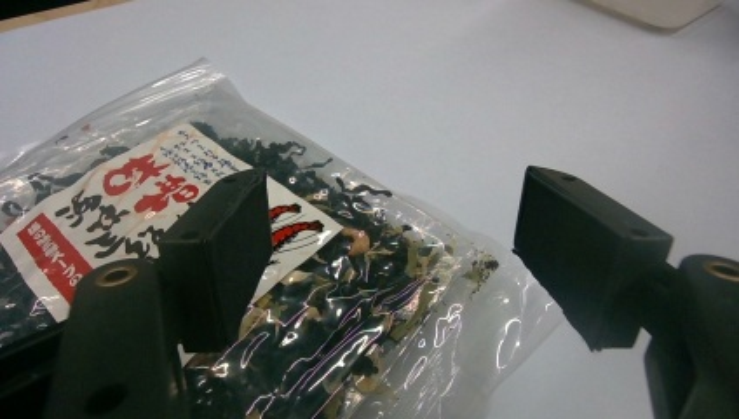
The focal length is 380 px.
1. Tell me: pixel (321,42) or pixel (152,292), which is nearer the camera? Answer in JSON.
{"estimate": "pixel (152,292)"}
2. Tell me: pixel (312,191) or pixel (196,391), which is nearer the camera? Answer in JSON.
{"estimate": "pixel (196,391)"}
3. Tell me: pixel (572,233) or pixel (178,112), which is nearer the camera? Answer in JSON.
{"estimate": "pixel (572,233)"}
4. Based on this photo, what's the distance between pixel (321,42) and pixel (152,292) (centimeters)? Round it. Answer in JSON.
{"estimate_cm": 29}
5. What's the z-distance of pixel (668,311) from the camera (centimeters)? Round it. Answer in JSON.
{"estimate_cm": 7}
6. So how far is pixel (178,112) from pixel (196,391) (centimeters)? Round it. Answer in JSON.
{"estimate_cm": 18}
